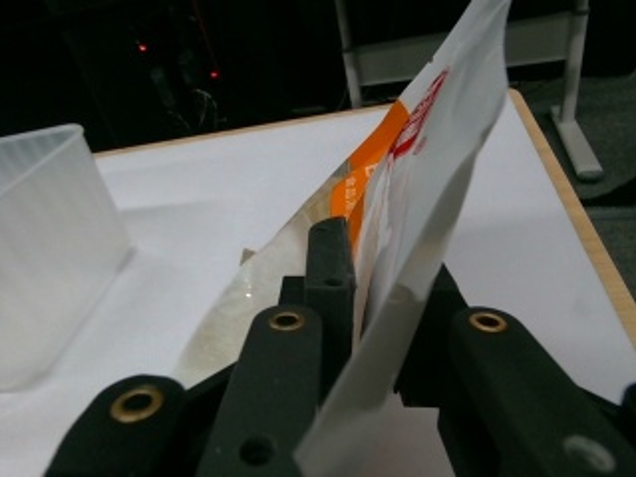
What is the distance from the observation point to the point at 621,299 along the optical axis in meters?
0.19

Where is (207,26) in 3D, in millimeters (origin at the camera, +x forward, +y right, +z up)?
(1864, -475, 914)

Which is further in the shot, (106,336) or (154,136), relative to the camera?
(154,136)

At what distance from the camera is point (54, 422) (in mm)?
211

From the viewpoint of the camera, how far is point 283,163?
0.36 meters

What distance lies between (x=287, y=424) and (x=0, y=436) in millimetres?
233

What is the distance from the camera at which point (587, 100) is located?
5.425 ft

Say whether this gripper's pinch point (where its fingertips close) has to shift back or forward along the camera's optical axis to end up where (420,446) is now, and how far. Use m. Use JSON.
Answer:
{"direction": "forward", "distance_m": 0.048}

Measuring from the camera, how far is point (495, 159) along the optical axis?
0.969 feet

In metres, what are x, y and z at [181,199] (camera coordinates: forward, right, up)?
(0.360, -0.113, 0.032)

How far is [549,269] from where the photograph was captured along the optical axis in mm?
212

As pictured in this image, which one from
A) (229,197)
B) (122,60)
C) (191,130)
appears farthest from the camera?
(191,130)

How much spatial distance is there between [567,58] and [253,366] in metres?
1.69

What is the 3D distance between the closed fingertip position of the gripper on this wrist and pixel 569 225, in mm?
173

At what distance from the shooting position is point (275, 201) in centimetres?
32.1

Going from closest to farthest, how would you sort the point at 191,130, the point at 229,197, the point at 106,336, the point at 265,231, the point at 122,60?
the point at 106,336
the point at 265,231
the point at 229,197
the point at 122,60
the point at 191,130

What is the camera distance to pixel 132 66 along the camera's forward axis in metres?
1.47

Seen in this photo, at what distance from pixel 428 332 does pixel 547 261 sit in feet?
0.55

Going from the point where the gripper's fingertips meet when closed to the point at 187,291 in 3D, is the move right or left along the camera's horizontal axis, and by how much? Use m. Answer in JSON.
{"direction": "left", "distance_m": 0.090}

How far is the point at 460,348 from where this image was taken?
68 mm

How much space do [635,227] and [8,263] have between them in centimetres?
129.5

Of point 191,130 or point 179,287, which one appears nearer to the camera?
point 179,287

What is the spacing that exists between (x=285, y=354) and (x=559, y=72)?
5.975 feet

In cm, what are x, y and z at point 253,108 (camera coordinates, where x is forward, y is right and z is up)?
(192.7, -28.7, 58.0)

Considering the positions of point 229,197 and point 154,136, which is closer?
point 229,197

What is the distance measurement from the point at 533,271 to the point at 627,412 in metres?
0.17

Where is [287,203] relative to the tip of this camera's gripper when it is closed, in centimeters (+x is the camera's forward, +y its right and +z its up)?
(20.4, -3.3, 3.2)
